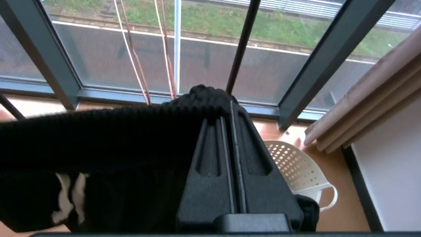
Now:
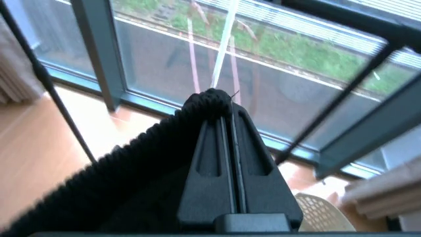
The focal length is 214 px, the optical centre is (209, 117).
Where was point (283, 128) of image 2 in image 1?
[241, 91]
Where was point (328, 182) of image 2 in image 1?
[291, 131]
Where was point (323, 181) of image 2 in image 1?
[286, 131]
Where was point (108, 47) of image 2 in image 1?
[50, 44]
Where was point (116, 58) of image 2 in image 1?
[62, 55]
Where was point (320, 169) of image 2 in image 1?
[281, 121]
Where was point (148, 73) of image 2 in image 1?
[100, 64]
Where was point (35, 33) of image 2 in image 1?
out of view
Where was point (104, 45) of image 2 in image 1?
[45, 42]
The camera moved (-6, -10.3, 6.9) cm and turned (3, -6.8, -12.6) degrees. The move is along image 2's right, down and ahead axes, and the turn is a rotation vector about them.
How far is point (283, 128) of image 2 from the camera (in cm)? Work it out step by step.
Same point in image 1: (241, 91)
Lens distortion: small
Corrected for the turn = (241, 91) rotated by (-3, 6.8, 12.6) degrees = (271, 112)
Disparity in y = 112 - 128 = -16 px
Pixels from centre = 112 - 117 = -5 px
Depth = (focal length * move down - pixels from centre * move ahead) / disparity = (214 * (-10.3) - (-5) * 6.9) / (-16) = (-2204.2 - (-34.5)) / (-16) = -2169.7 / (-16) = 135.6 cm
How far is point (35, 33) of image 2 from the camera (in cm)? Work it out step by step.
Same point in image 1: out of view, so can't triangulate
Estimated depth: about 129.9 cm
